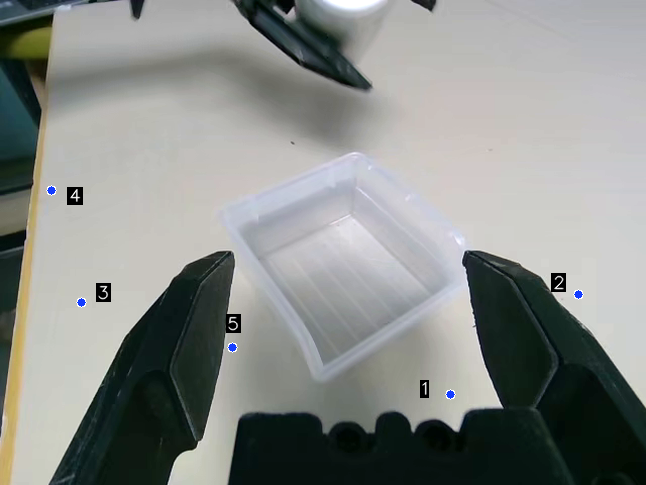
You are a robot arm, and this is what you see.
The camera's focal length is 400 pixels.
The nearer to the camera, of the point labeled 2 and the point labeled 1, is the point labeled 1.
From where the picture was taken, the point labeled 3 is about 22 centimeters away.
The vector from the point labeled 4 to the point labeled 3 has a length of 12 centimeters.
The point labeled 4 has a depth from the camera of 29 centimeters.
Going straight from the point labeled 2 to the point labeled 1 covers 10 centimeters.
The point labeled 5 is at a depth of 20 centimeters.
